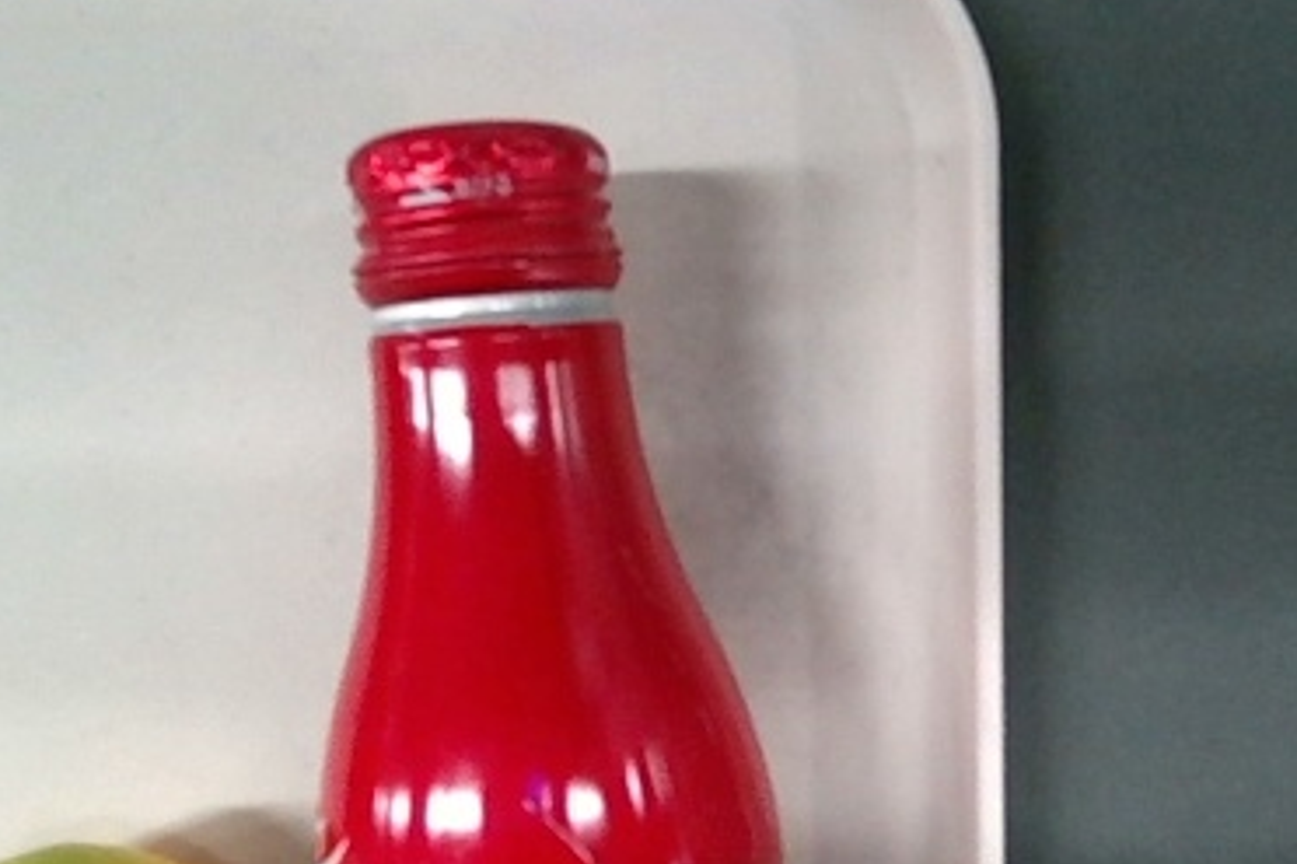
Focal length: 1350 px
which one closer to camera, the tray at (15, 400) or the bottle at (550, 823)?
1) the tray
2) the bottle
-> 2)
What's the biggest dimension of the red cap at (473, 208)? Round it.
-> 1 inch
